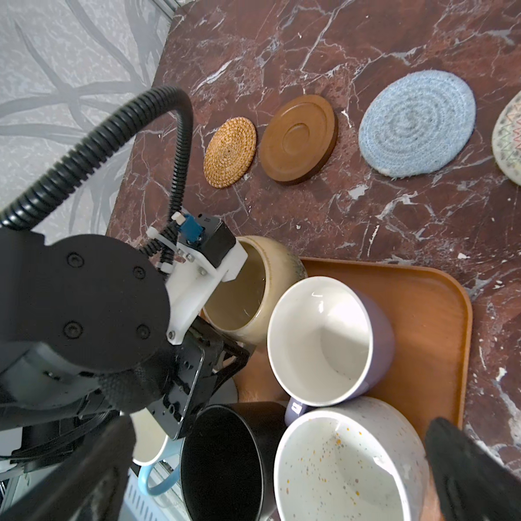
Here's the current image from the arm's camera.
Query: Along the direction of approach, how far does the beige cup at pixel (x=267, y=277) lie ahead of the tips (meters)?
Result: about 0.162 m
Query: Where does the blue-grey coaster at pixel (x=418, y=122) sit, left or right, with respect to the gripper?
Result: right
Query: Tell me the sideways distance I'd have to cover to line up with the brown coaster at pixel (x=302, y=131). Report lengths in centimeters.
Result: right by 3.9 cm
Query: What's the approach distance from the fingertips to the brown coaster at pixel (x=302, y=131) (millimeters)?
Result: about 342 mm
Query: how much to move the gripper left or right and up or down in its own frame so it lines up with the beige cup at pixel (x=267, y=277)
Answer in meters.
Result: left by 0.004 m / down by 0.039 m
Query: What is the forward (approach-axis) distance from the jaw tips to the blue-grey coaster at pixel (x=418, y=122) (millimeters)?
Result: about 255 mm
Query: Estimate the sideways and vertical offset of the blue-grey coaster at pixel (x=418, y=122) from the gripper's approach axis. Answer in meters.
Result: right by 0.146 m / up by 0.073 m
